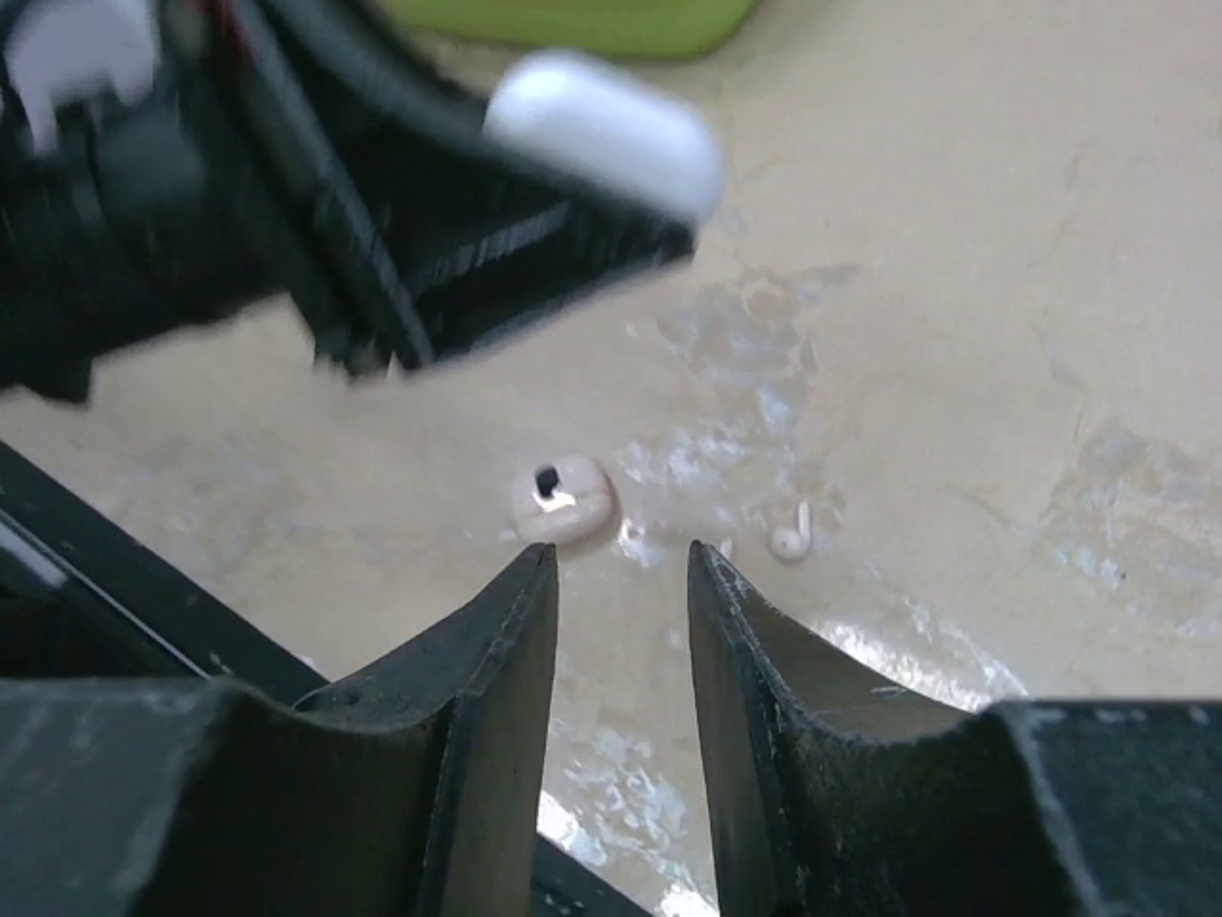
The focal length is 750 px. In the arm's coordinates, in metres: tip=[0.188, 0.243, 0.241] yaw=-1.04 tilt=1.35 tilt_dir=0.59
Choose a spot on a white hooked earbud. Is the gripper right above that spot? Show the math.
White hooked earbud: pixel (791, 543)
Spot straight below the gripper: (748, 723)
Offset right in the image ≈ 0.028 m
Offset up in the image ≈ 0.079 m
Image right, in the arm's axes = (cos(yaw), sin(yaw)) = (cos(-1.04), sin(-1.04)) = (0.506, -0.862)
Image up, in the arm's axes = (-sin(yaw), cos(yaw)) = (0.862, 0.506)
Move = offset right × image right + offset up × image up = 0.028 × (0.506, -0.862) + 0.079 × (0.862, 0.506) = (0.082, 0.016) m
Goal = tip + move = (0.188, 0.243) + (0.082, 0.016) = (0.270, 0.259) m
Length of the move = √(0.082² + 0.016²) = 0.084 m
Lined up (within 0.02 m)? 0.084 ≥ 0.02, so no
